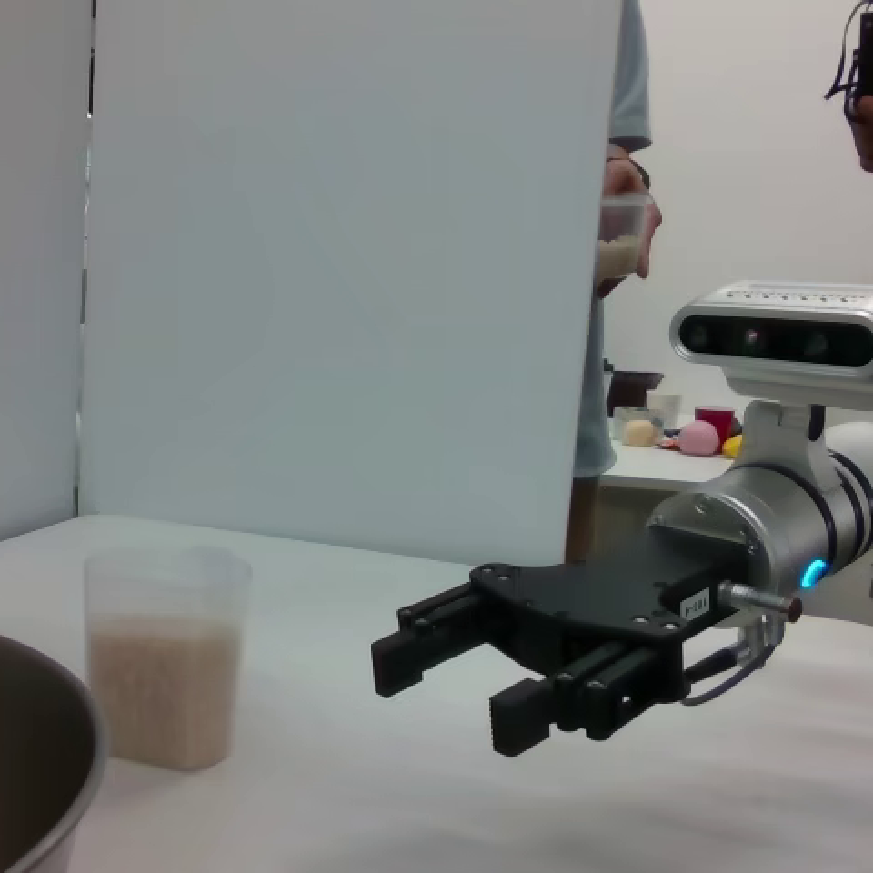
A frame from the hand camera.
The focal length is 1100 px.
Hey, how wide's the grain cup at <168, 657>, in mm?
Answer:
~60 millimeters
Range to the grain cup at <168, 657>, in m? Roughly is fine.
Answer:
~0.42 meters
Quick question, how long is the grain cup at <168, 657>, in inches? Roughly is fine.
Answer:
~3 inches
